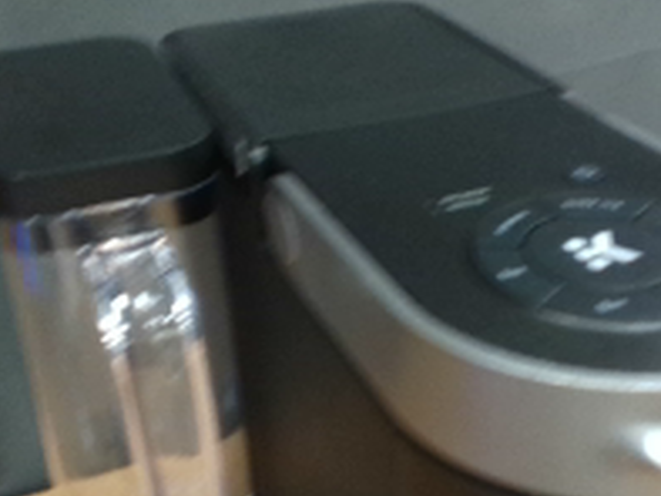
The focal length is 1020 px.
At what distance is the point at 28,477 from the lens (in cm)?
63.6

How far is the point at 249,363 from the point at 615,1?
432mm

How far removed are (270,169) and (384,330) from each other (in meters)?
0.094

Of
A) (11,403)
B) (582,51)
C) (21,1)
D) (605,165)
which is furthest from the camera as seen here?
(582,51)

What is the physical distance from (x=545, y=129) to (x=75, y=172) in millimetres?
148

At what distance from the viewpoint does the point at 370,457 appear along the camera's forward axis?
281 millimetres

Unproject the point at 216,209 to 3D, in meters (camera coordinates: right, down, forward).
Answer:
(-0.039, -0.013, 0.354)

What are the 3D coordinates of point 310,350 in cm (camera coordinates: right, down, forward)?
(-0.6, 3.1, 31.2)

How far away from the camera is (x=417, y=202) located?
0.288m

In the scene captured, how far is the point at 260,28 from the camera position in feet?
1.412

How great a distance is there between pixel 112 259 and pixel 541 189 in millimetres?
135

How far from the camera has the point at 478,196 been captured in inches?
11.44

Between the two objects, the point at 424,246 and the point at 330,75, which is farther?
the point at 330,75

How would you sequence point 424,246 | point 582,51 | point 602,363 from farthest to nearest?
point 582,51, point 424,246, point 602,363

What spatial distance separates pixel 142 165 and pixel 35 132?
41 mm

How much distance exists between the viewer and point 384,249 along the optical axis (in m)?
0.266

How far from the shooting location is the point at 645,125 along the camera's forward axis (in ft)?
2.434

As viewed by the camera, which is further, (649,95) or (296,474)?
(649,95)

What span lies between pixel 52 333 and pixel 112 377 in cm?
2.6

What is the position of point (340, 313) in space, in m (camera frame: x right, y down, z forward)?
(0.003, 0.018, 0.276)

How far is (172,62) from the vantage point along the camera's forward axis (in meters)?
0.403

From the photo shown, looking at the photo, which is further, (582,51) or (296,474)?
(582,51)

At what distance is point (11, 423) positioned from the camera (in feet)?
2.030
